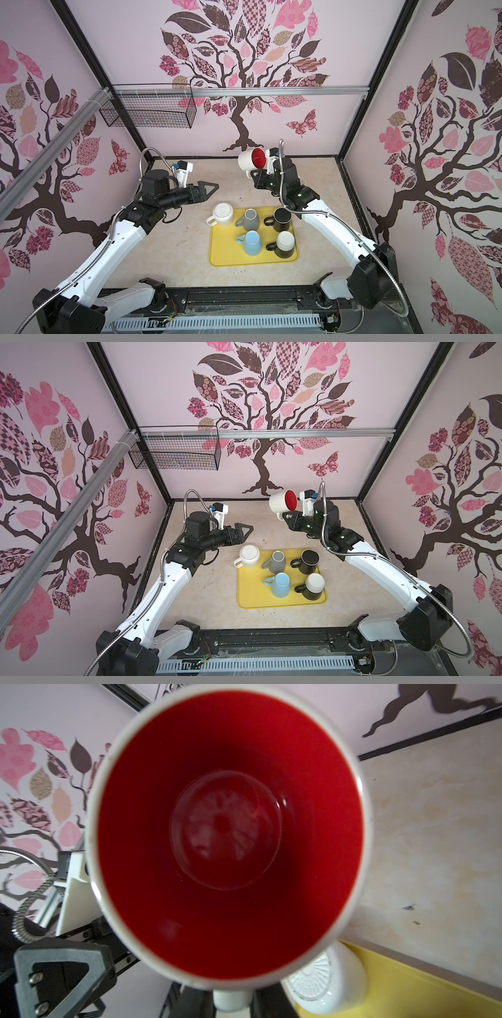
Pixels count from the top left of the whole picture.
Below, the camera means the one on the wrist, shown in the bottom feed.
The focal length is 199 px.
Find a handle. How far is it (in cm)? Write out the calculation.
Position in the image: (231, 998)
Endpoints: (213, 1001), (251, 1001)
Size in pixels = 251 - 213 = 38 px
Physical size ≈ 1.2 cm
Distance from the camera = focal length × physical size / size in pixels = 199 × 1.2 / 38 = 6.3 cm
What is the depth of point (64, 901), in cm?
21.3
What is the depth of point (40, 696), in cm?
53.4
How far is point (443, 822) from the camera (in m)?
0.29
